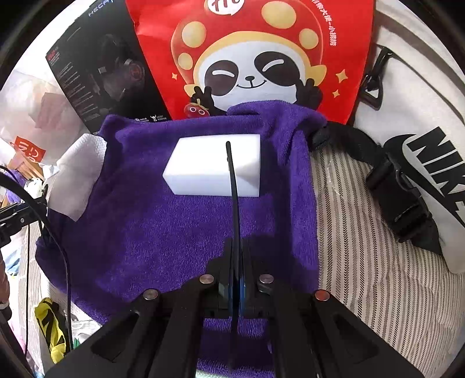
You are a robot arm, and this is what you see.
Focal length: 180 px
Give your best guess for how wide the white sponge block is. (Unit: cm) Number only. 5.5
